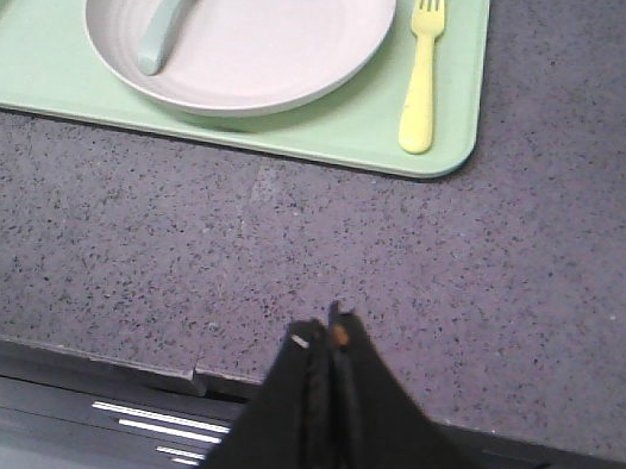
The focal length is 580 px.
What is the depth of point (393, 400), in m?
0.08
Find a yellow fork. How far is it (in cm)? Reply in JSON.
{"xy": [429, 16], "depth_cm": 44.7}
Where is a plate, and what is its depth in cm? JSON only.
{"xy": [296, 10], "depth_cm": 45.7}
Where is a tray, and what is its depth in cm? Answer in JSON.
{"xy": [24, 56], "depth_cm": 43.5}
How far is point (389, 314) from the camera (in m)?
0.33
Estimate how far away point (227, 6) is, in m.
0.46
